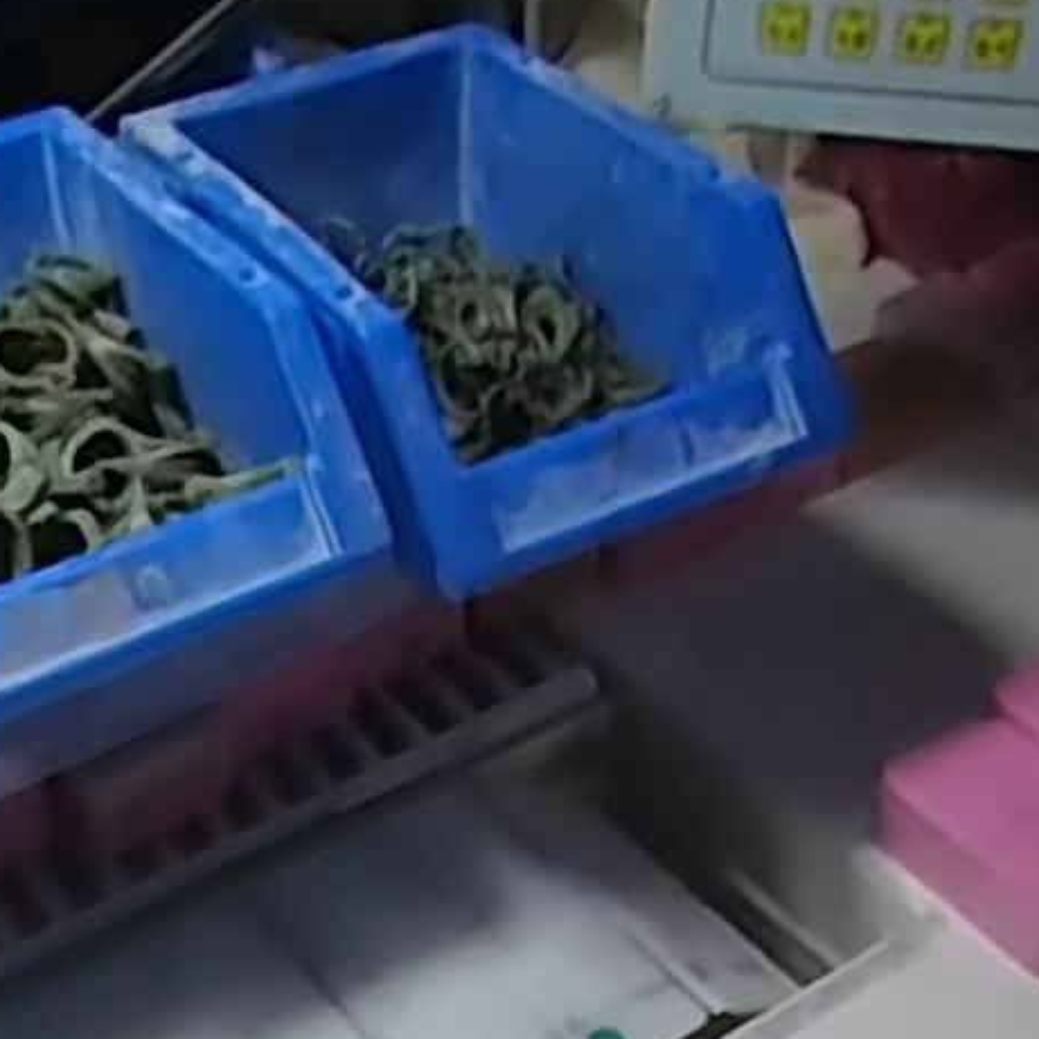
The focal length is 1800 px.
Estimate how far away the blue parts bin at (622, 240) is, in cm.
49.2
